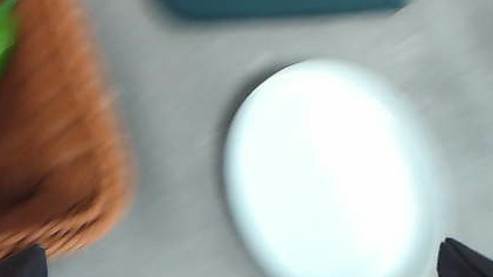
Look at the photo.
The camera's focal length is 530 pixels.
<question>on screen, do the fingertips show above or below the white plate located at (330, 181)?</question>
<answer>below</answer>
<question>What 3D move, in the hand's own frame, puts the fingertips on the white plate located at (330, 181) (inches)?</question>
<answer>right by 2.5 / down by 4.2 / forward by 10.2</answer>
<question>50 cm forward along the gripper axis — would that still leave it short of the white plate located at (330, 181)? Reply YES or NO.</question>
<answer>NO</answer>
